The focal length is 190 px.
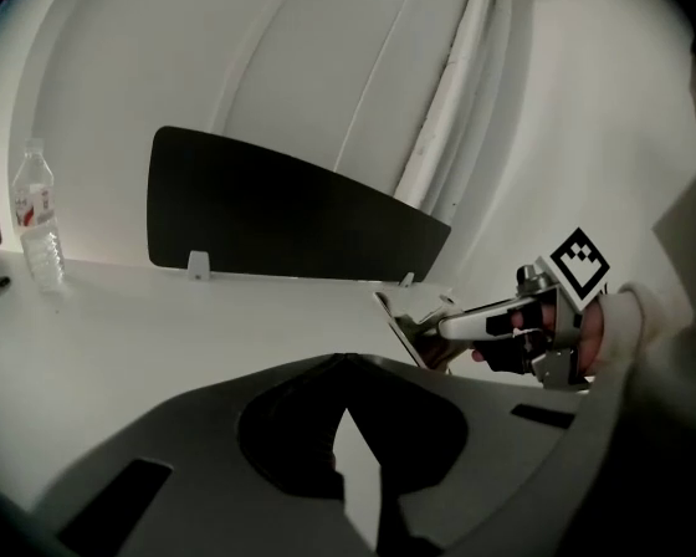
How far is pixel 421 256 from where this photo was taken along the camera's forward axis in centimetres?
61.1

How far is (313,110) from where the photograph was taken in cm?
33.2

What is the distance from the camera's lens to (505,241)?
68.7 cm

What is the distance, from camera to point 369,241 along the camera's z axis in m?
0.468

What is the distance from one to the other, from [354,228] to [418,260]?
0.980 ft

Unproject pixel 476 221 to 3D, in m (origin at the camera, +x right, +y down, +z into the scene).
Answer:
(0.594, -0.254, 0.747)

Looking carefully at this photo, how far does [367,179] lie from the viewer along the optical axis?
0.502m

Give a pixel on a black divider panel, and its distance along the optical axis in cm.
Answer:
[280, 220], 33.0 cm

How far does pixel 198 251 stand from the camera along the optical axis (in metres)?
0.280

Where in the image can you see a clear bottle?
[39, 220]

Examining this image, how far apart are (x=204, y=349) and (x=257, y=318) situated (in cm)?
10.1

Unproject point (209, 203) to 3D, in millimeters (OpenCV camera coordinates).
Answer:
(-227, -121, 250)

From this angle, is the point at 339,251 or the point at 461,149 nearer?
the point at 339,251

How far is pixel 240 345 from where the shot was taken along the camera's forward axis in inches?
9.57

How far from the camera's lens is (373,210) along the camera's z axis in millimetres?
417

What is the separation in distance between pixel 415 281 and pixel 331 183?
0.491m

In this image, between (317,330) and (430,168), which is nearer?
(317,330)

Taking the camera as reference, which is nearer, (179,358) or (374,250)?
(179,358)

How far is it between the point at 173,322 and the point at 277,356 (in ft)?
0.545
